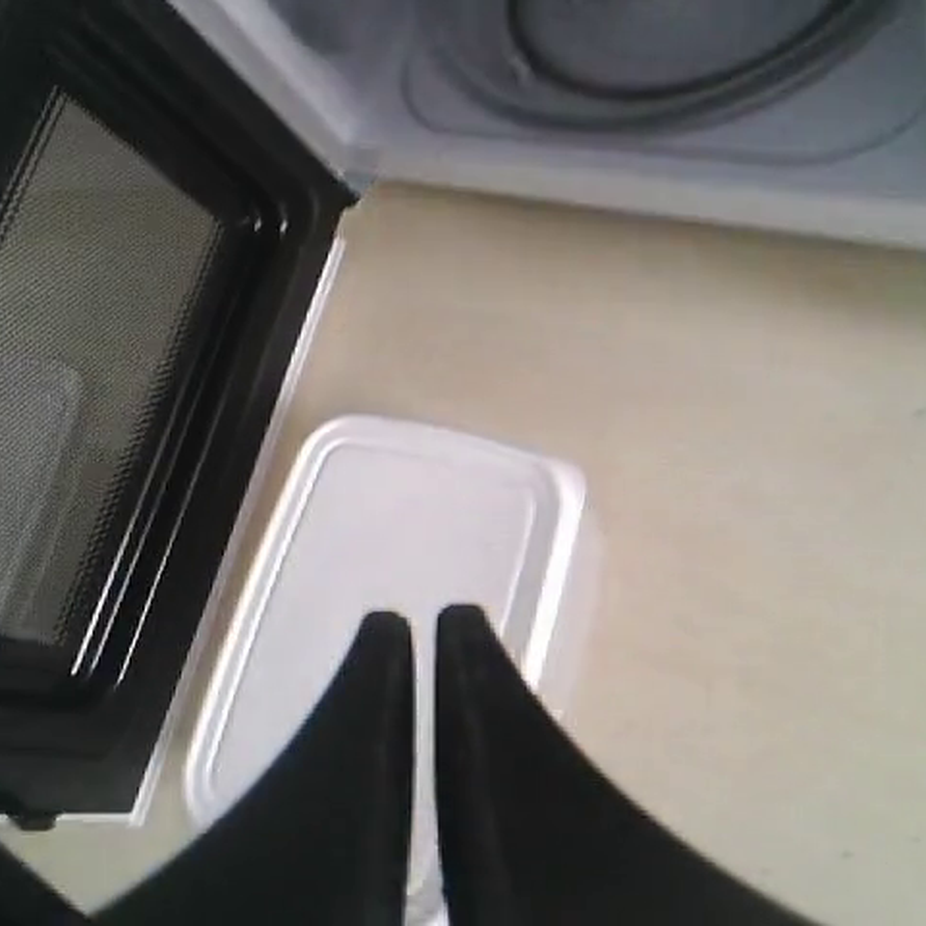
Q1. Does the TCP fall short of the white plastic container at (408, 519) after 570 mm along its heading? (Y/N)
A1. N

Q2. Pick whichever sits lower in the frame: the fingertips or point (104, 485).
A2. the fingertips

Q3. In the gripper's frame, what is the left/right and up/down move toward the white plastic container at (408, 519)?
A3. 1 mm to the left and 101 mm down

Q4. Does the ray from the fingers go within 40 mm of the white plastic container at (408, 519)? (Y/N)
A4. N

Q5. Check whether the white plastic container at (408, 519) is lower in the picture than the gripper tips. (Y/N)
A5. N

